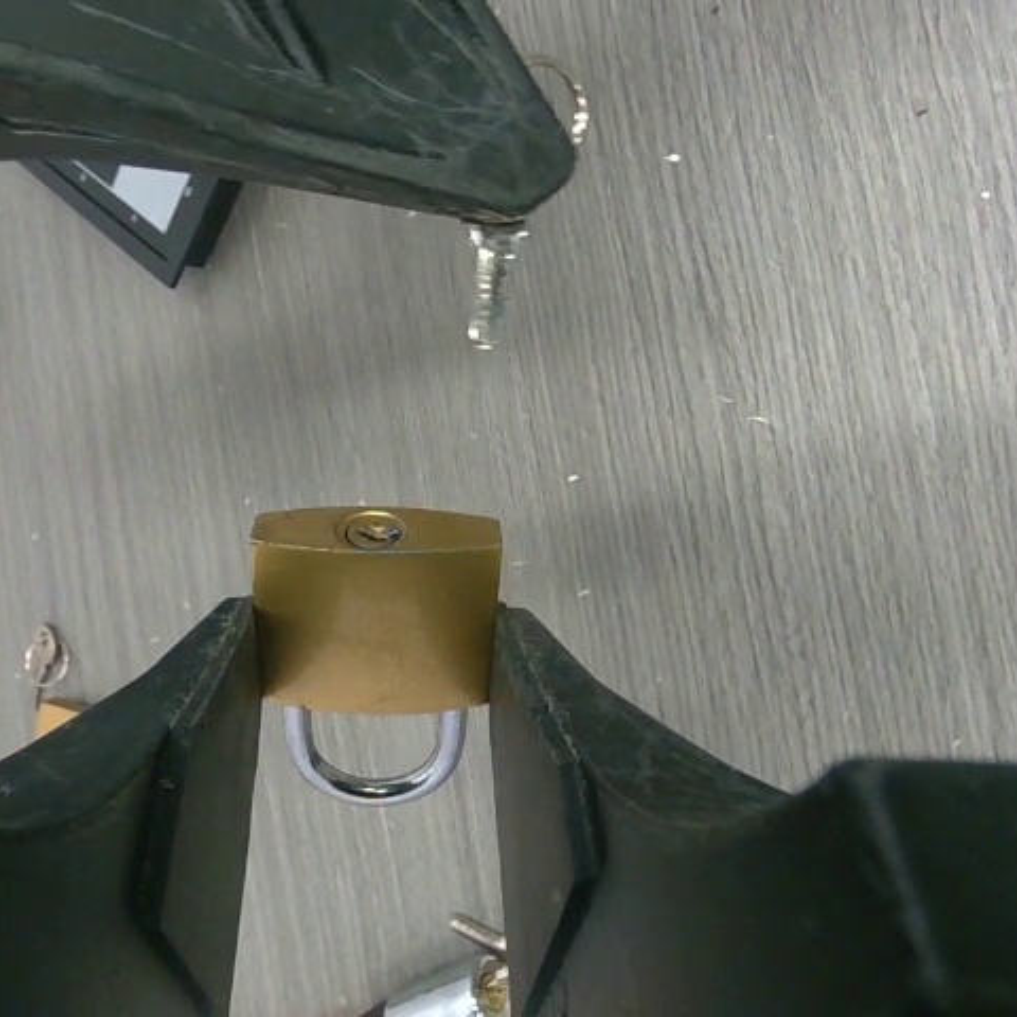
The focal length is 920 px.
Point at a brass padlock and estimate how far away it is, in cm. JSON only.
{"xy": [378, 577], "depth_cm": 13.1}
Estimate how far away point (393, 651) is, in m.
0.137
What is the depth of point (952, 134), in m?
0.220
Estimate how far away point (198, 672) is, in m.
0.109
